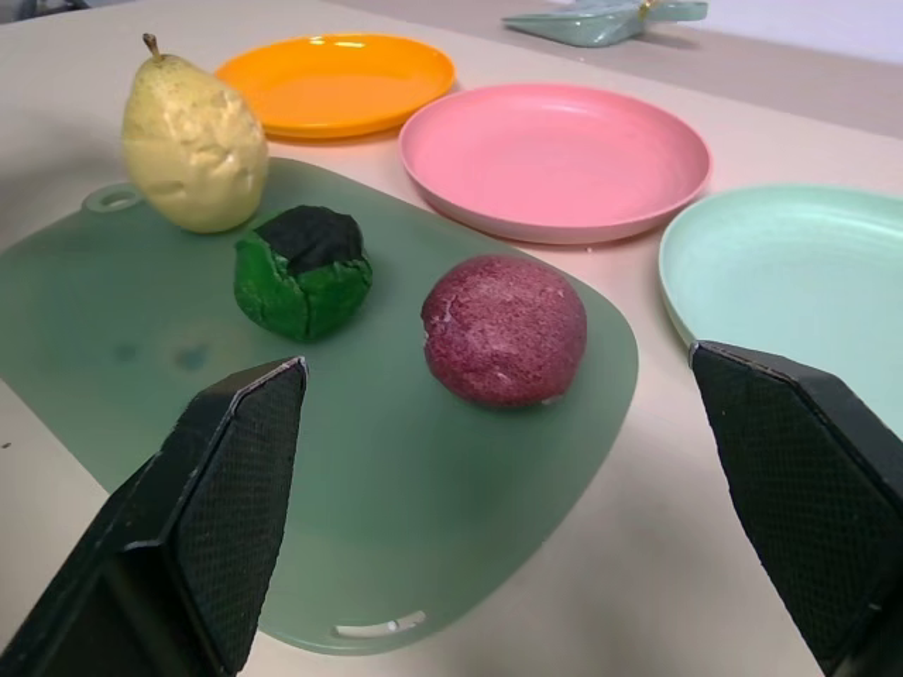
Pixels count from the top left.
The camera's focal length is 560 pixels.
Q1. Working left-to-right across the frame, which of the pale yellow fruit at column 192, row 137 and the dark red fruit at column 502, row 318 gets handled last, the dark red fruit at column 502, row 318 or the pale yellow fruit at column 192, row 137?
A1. the dark red fruit

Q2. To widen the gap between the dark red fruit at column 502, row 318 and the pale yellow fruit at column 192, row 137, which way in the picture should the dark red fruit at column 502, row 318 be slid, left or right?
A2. right

